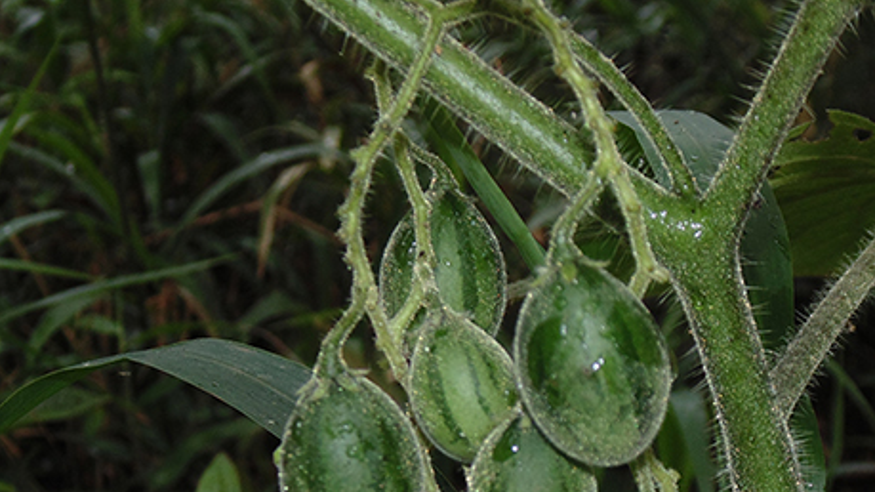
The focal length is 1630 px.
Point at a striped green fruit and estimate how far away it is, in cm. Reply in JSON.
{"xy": [591, 365], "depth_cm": 18.3}
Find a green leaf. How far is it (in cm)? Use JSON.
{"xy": [185, 363], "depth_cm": 26.5}
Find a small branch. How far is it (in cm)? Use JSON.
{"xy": [847, 298], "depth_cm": 23.2}
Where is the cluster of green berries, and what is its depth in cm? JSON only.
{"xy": [511, 481], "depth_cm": 19.0}
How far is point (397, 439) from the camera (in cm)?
19.4
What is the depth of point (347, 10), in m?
0.205
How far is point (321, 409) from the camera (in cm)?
19.3
